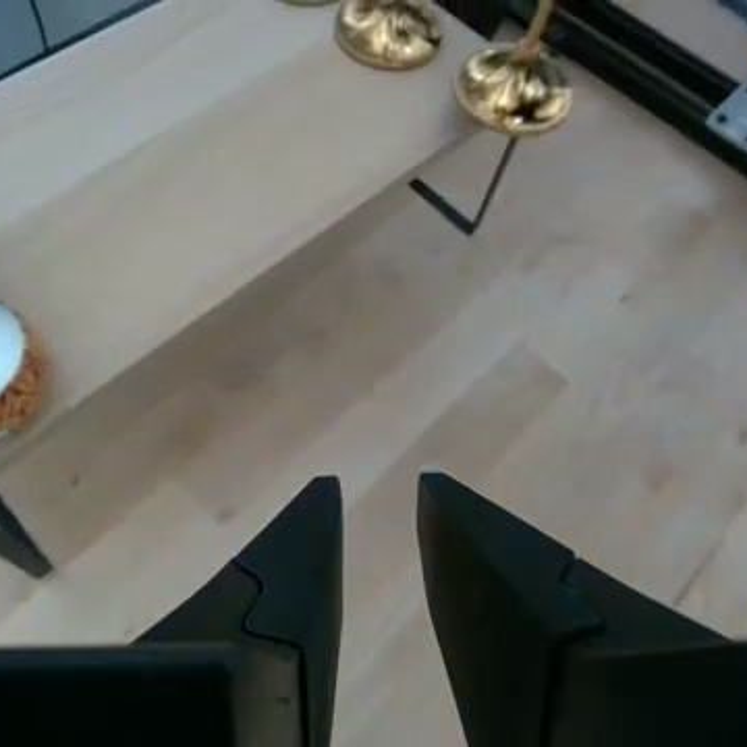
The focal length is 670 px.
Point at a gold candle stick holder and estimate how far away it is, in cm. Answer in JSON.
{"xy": [511, 86], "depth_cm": 37.3}
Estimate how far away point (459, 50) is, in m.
0.414
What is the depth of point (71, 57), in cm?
39.4
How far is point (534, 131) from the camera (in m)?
0.379
